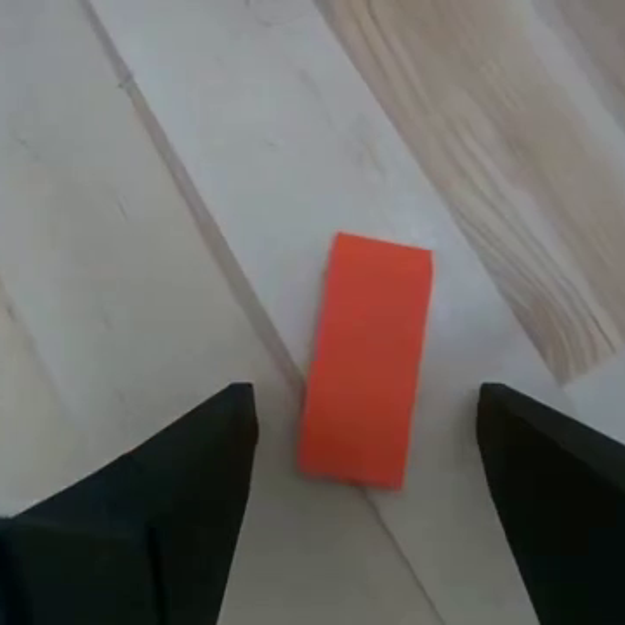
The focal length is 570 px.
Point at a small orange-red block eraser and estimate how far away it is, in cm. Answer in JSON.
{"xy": [363, 379], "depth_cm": 10.2}
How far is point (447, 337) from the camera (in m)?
0.108
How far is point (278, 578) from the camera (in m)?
0.100
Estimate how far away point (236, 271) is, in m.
0.108
